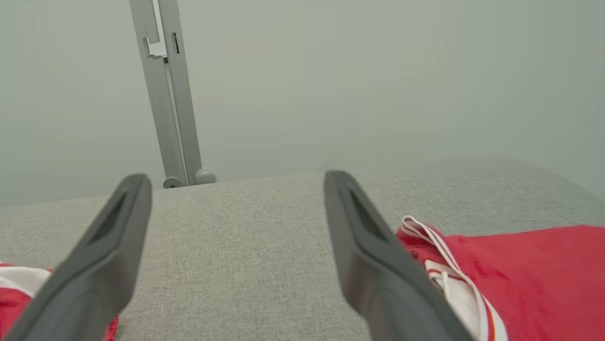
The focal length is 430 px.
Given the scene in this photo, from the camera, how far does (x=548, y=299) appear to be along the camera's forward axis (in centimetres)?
30.5

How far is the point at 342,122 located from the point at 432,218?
0.922ft

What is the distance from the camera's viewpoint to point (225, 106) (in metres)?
0.638

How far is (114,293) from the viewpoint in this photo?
8.0 centimetres

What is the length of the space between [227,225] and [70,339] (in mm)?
350

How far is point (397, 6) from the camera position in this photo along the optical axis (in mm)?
608

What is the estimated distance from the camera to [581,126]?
731mm

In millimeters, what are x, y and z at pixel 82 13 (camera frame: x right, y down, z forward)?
(-304, -219, 550)

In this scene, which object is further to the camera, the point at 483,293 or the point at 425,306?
the point at 483,293

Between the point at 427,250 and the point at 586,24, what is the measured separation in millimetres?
504

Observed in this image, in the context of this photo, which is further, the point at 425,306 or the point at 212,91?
the point at 212,91

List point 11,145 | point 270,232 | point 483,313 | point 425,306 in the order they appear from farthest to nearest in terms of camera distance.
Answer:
point 11,145
point 270,232
point 483,313
point 425,306

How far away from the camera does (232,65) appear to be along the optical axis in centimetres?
61.1

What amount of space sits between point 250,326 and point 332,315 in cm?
5.8

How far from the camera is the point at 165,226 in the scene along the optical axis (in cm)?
40.8

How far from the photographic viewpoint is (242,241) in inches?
15.24

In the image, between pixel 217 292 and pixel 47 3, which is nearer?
pixel 217 292

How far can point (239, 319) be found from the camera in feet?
1.010

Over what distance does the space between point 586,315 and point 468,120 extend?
17.44 inches

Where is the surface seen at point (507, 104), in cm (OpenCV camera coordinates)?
(29.8, -9.8, 69.7)

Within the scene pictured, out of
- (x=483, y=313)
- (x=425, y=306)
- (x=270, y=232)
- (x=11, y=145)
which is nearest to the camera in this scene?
(x=425, y=306)

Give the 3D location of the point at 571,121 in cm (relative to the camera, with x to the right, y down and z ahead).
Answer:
(40.1, -7.6, 72.5)

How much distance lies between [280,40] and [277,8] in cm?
4.3
